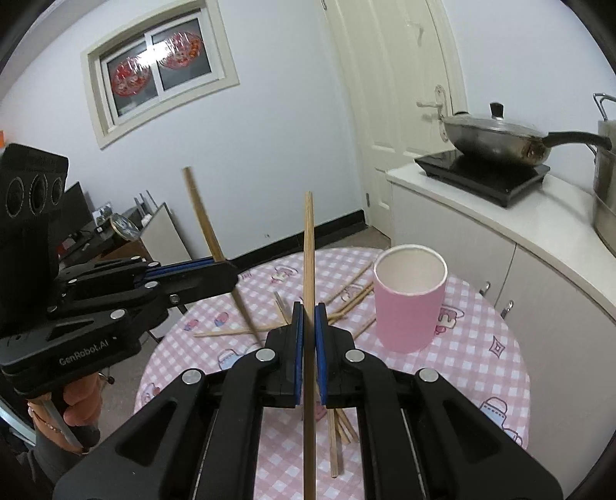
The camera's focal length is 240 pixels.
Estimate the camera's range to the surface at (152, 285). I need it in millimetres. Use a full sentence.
In camera coordinates, the surface at (152, 285) has a depth of 94 mm.
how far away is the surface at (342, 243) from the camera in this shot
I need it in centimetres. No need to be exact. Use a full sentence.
In this image, the depth of the surface at (342, 243) is roughly 177 cm.
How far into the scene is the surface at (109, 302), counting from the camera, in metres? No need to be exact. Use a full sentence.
From where the picture was taken, the surface at (109, 302) is about 0.08 m away.
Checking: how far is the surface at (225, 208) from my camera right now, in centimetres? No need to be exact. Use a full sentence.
The estimated depth of the surface at (225, 208) from the camera is 154 cm.
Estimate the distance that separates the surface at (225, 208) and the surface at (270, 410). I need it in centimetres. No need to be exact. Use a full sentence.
The 3D distance between the surface at (225, 208) and the surface at (270, 410) comes to 149 cm.
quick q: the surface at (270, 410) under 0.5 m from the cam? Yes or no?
Yes.
